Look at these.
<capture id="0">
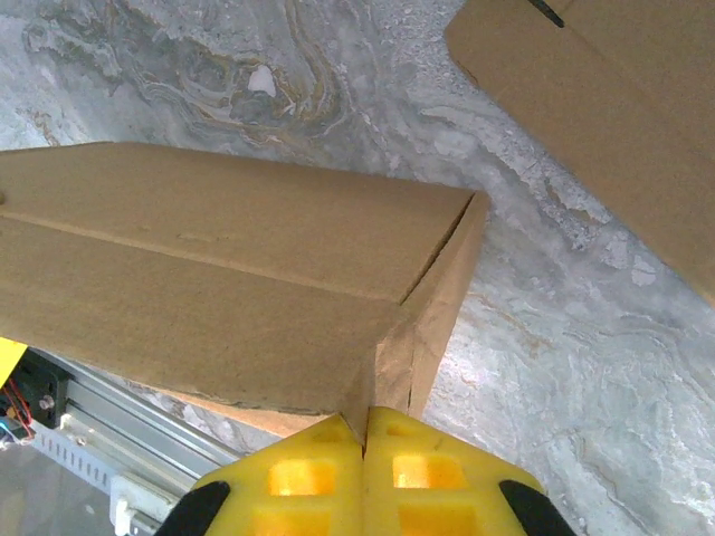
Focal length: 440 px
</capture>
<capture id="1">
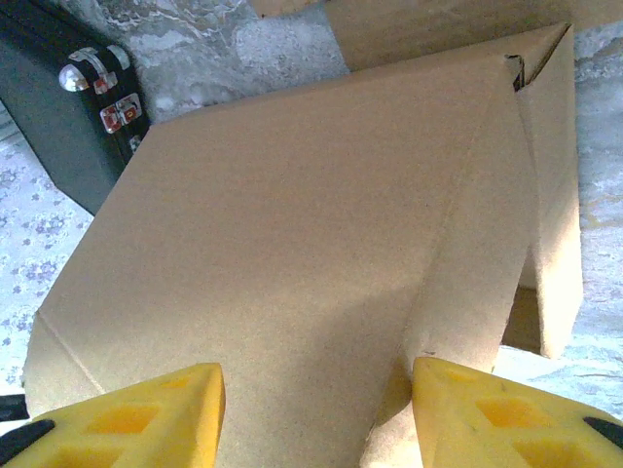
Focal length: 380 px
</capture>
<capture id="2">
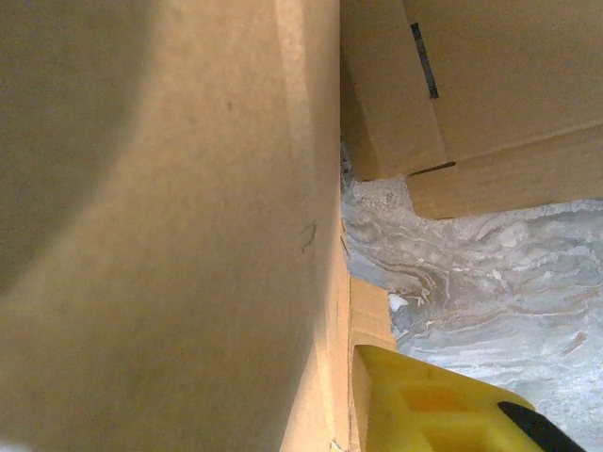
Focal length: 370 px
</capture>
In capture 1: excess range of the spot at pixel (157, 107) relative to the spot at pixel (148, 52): 5.2 cm
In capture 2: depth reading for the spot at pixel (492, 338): 31.8 cm
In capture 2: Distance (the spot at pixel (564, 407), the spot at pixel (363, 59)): 32.7 cm
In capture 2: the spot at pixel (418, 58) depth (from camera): 27.9 cm
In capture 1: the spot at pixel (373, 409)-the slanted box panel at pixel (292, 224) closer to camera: the spot at pixel (373, 409)
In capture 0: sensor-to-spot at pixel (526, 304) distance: 26.0 cm
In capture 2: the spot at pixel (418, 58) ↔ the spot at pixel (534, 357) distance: 25.7 cm
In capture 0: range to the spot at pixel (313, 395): 8.0 cm
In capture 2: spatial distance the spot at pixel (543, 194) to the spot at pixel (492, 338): 13.4 cm
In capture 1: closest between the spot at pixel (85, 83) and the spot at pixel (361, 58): the spot at pixel (361, 58)
